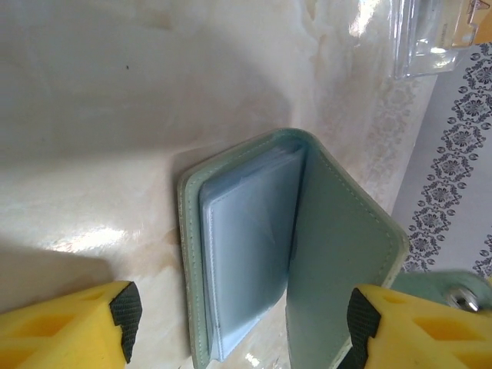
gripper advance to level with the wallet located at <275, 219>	4.4 centimetres.
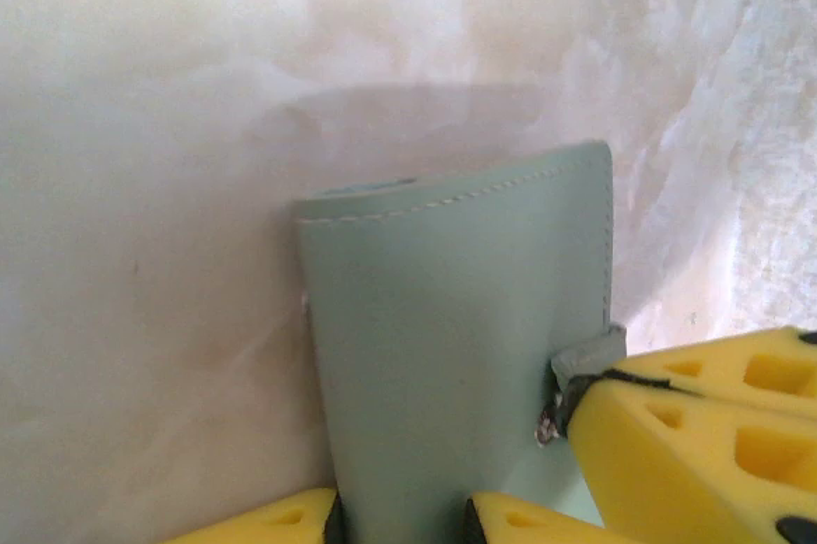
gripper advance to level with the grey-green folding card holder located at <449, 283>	0.5 centimetres.
